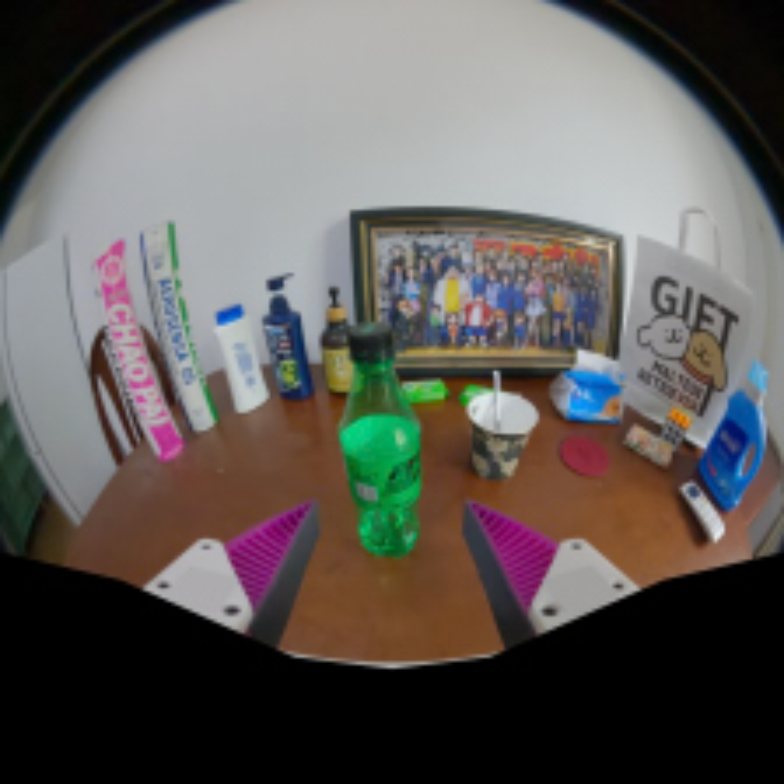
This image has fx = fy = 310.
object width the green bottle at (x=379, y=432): 6 cm
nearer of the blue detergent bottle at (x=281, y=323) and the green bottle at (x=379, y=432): the green bottle
